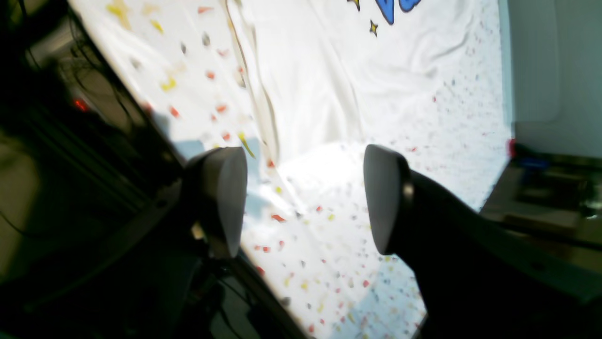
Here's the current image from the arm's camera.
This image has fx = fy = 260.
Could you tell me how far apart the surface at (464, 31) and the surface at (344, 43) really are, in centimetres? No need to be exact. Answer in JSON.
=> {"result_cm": 31}
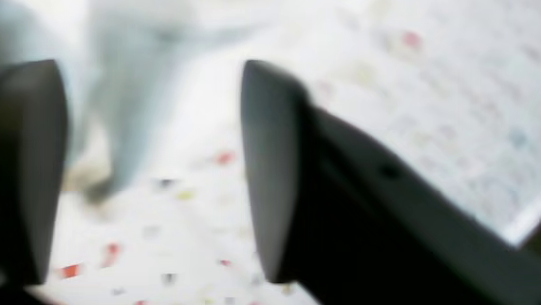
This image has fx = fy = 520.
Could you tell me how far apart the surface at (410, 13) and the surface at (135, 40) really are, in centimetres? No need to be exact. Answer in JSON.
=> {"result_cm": 15}
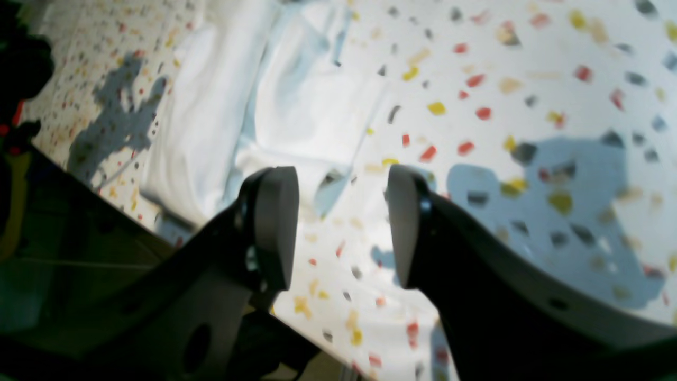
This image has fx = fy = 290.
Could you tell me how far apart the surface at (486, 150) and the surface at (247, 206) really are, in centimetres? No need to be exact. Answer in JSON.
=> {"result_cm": 16}
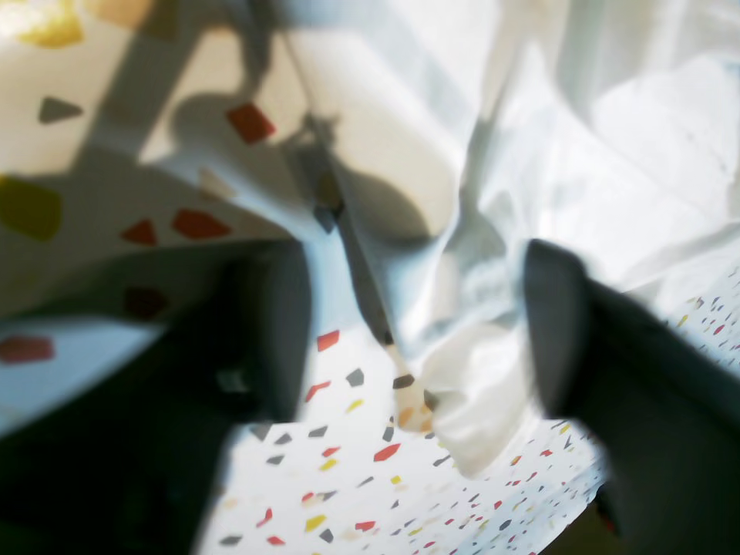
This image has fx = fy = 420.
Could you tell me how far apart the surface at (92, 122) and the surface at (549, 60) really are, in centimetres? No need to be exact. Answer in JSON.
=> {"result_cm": 10}
